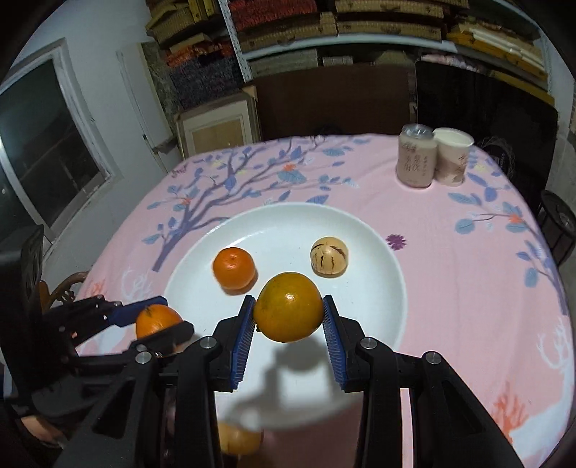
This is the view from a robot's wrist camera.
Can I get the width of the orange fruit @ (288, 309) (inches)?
roughly 1.4 inches
